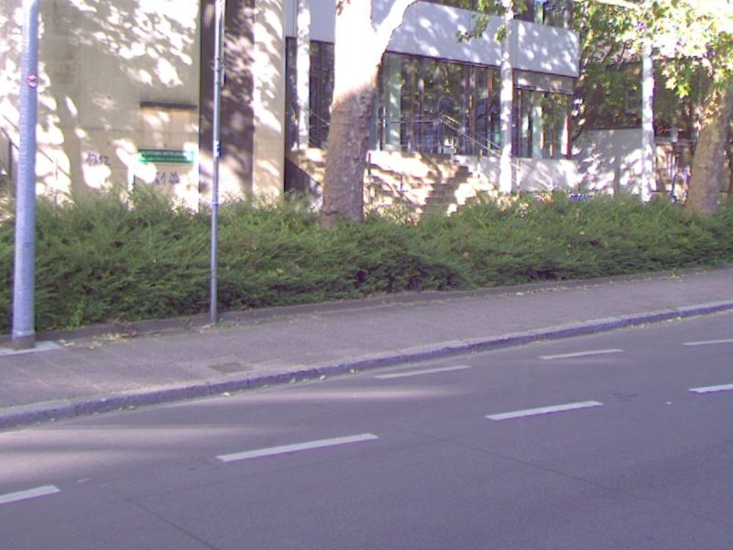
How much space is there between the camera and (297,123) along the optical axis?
2091cm

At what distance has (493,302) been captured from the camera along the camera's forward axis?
11.3 m

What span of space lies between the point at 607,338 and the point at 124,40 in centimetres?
1140

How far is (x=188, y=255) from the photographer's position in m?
9.65

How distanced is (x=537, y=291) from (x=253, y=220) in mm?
4008

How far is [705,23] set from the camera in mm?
14850

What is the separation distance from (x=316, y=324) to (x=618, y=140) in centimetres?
3712

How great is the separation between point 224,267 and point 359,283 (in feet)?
6.26

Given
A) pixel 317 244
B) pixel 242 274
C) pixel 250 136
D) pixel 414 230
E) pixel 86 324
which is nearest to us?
pixel 86 324

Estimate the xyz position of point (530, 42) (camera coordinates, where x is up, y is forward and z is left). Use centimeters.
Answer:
(805, 3242, -591)

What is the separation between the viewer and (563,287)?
1304cm

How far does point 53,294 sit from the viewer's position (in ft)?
28.8

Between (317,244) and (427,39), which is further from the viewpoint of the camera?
(427,39)

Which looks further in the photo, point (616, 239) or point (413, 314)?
point (616, 239)

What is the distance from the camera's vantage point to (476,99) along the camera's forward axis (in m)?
36.8

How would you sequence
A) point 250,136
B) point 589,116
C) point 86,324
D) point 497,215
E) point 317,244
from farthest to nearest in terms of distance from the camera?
point 589,116 > point 250,136 > point 497,215 > point 317,244 > point 86,324

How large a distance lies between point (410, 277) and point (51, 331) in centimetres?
486

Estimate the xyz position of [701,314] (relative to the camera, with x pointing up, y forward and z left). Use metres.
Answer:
(-0.47, 11.81, -4.25)

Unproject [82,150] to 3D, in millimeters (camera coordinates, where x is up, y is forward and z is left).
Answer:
(2216, 16681, 5292)

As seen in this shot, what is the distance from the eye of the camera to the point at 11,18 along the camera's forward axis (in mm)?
15946

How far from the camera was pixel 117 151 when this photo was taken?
1715 cm

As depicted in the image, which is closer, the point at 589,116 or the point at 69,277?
the point at 69,277

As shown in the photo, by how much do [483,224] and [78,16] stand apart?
8443mm
